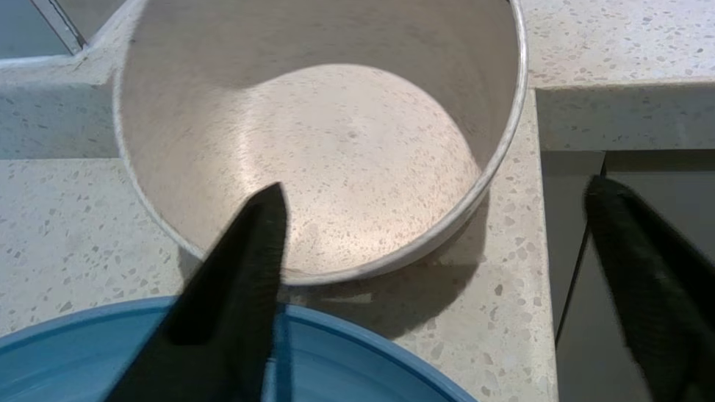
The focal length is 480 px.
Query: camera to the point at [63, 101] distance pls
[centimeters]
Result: 20.8 cm.
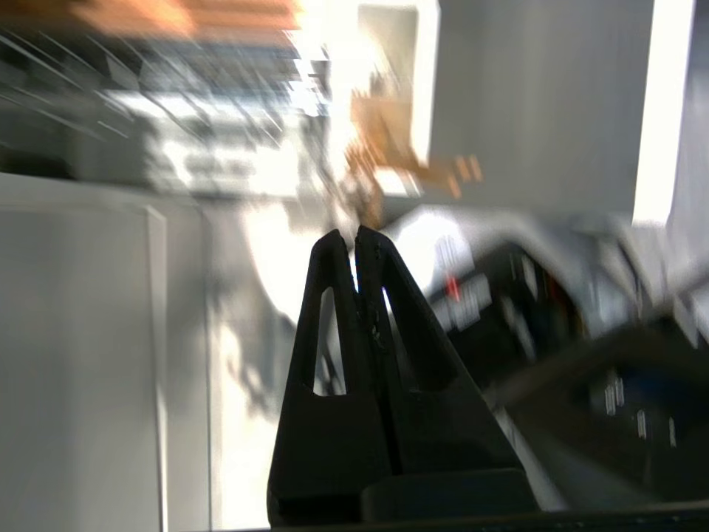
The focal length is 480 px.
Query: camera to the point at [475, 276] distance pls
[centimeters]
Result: 69.7 cm.
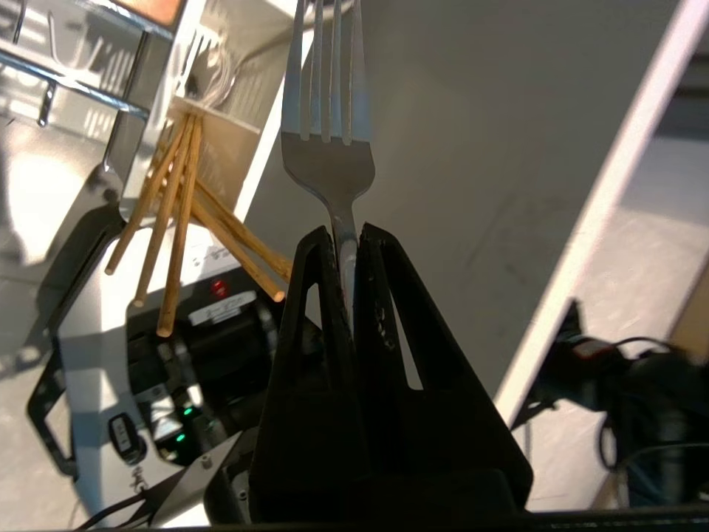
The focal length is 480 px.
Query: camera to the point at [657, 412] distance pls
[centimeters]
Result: 47.7 cm.
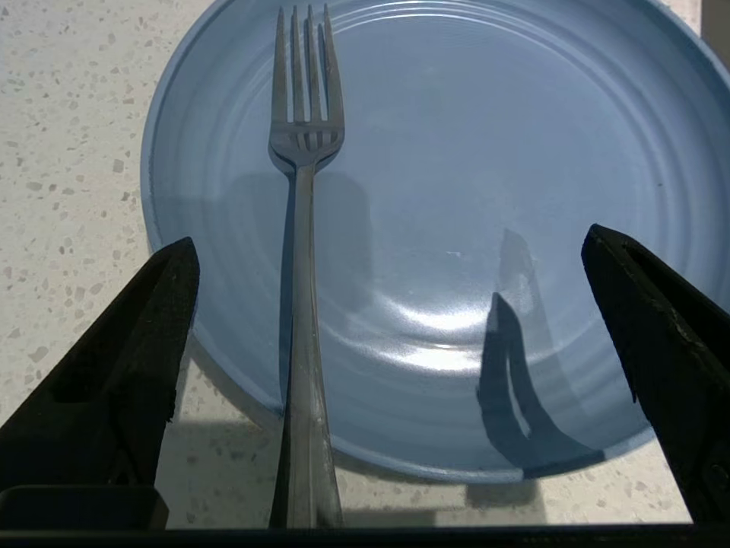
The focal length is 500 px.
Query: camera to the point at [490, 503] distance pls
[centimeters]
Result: 14.4 cm.
